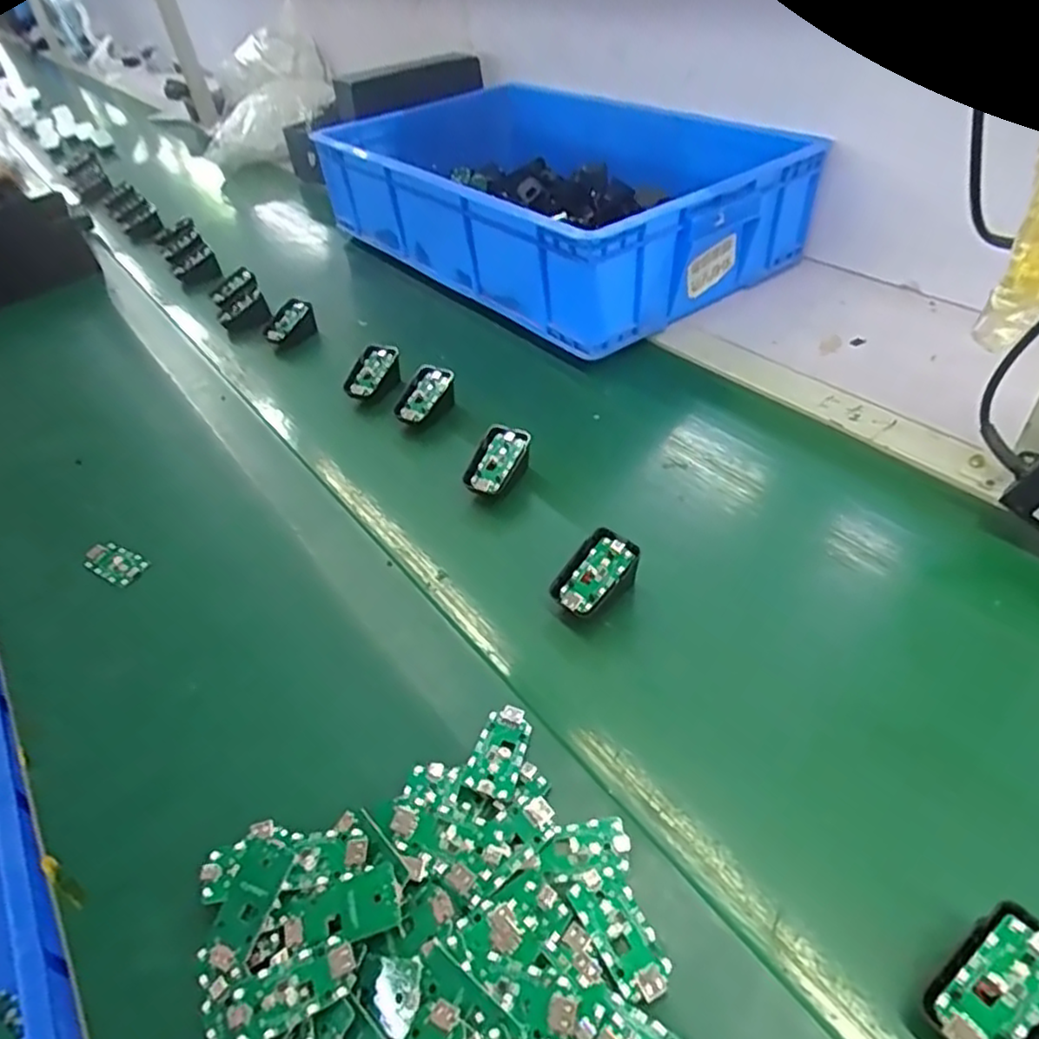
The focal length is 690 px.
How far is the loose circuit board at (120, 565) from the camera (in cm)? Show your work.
Opposite edges: (90, 548), (140, 578)
True span ≈ 5.2 cm
Span in the image = √((140 - 90)² + (578 - 548)²) = 58 px
Distance from the camera = focal length × true span / span in the image = 690 × 5.2 / 58 = 61.9 cm
